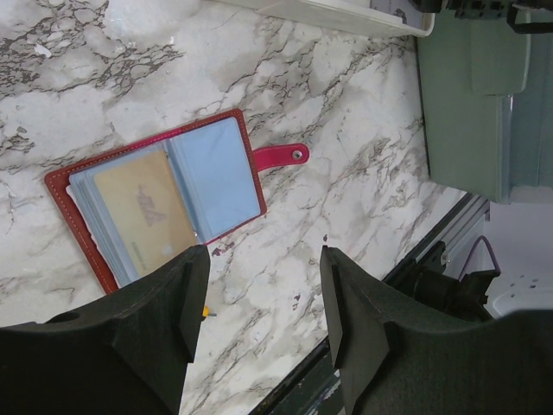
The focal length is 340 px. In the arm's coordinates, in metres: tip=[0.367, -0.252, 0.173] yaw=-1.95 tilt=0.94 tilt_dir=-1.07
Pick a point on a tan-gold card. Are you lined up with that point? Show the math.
Tan-gold card: at (139, 192)
Spot straight below the gripper: (147, 208)
Offset right in the picture ≈ -0.005 m
Offset up in the picture ≈ 0.013 m
Picture right, in the arm's axes = (cos(yaw), sin(yaw)) = (cos(-1.95), sin(-1.95)) = (-0.370, -0.929)
Picture up, in the arm's axes = (-sin(yaw), cos(yaw)) = (0.929, -0.370)
Move = offset right × picture right + offset up × picture up = -0.005 × (-0.370, -0.929) + 0.013 × (0.929, -0.370) = (0.014, 0.000) m
Goal = tip + move = (0.367, -0.252) + (0.014, 0.000) = (0.381, -0.252) m
Length of the move = √(0.014² + 0.000²) = 0.014 m
Lined up (within 0.02 m)? 0.014 < 0.02, so yes
